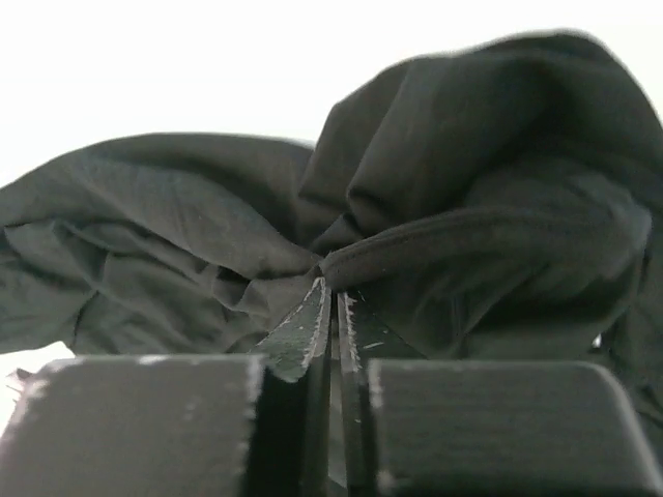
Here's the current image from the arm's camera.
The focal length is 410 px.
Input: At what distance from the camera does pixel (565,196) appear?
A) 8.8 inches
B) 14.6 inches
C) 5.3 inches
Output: C
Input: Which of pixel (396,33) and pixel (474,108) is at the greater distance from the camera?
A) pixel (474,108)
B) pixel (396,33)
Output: B
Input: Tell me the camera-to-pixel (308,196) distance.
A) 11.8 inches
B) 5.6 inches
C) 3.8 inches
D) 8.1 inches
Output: D
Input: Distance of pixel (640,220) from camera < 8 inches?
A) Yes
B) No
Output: A
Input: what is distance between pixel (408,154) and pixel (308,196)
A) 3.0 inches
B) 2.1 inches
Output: A
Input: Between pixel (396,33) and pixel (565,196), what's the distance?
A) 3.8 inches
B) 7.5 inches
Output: A
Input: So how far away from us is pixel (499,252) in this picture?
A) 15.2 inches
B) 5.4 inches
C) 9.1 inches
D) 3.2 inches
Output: B
